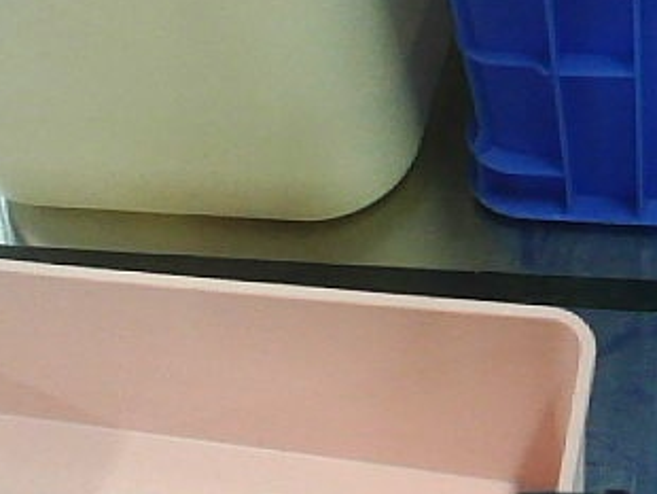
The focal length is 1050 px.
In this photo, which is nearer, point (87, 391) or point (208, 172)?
point (87, 391)

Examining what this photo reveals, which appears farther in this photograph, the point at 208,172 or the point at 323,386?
the point at 208,172

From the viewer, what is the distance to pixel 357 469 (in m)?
0.388

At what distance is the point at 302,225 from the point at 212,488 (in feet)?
0.441

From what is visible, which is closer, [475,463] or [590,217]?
[475,463]

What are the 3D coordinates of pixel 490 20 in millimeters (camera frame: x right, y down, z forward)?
(58, -82, 378)

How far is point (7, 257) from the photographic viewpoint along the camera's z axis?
1.720 ft

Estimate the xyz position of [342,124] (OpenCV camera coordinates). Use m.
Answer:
(0.006, -0.049, 0.423)

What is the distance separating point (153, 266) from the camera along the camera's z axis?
1.620 feet

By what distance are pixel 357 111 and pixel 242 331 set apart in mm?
121

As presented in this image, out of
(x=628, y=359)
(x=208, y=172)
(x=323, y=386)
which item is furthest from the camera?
(x=208, y=172)

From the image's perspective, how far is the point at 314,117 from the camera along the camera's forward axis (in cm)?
41.6

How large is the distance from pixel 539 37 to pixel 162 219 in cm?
21.3

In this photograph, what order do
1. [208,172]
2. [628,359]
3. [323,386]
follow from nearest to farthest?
[323,386] < [628,359] < [208,172]

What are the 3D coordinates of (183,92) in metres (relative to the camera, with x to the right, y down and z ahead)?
(-0.055, -0.059, 0.415)

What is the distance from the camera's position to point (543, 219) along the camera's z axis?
44.0cm

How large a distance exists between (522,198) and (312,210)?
9.3 centimetres

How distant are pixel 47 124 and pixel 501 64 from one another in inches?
7.59

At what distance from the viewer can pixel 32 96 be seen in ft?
1.452

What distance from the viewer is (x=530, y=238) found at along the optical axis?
0.447 m

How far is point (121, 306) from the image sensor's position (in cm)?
35.1

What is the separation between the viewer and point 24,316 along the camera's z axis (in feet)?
1.235

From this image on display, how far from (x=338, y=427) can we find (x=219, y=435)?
0.184ft
